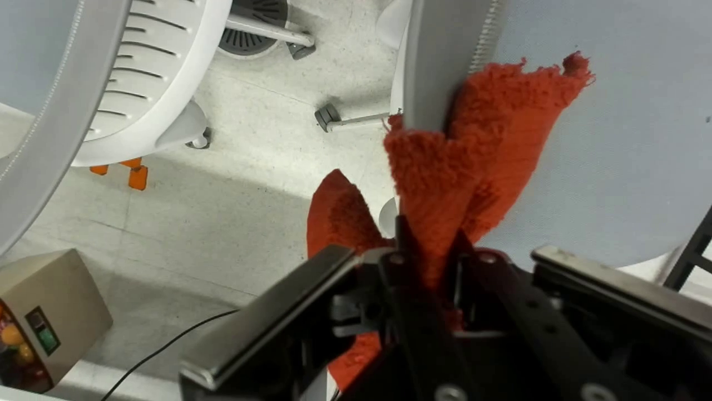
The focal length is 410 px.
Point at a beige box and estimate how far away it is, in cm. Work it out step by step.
Pixel: (53, 305)
Opposite edges: (22, 259), (72, 366)
Apparent size = √((72 − 22)² + (366 − 259)²) = 118 px
Real size ≈ 33.1 cm
Depth = focal length × real size ÷ apparent size = 410 × 33.1 ÷ 118 = 115.0 cm
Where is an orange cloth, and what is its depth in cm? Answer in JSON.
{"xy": [460, 171], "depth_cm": 14.6}
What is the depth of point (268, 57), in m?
1.072
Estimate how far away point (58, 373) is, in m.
1.047
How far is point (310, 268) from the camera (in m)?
0.118
